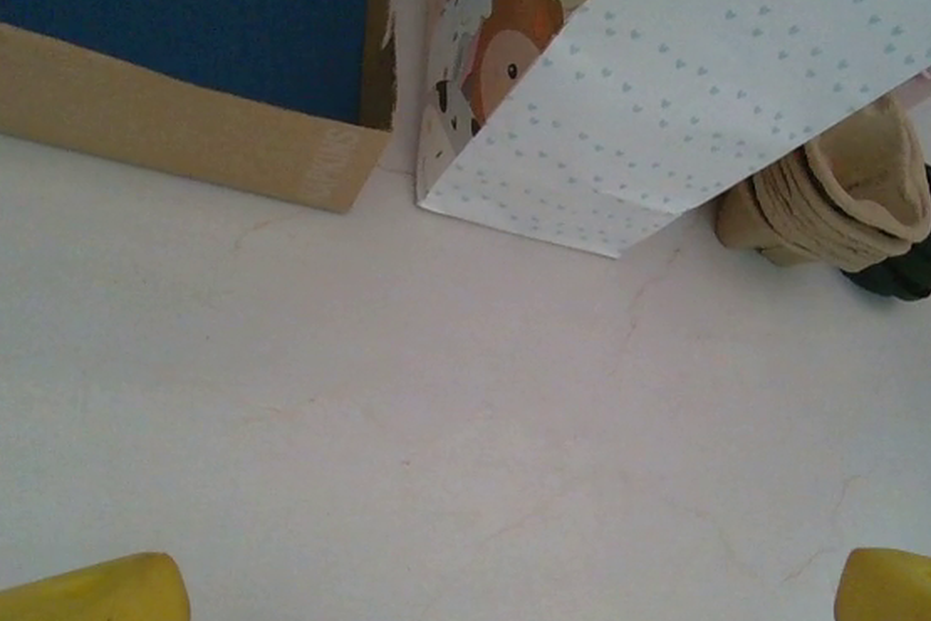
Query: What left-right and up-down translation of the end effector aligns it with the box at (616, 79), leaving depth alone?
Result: To aim the arm at the box at (616, 79), jog it 3.7 cm to the right and 5.5 cm up.
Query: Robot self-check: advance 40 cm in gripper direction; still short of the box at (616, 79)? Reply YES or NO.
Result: NO
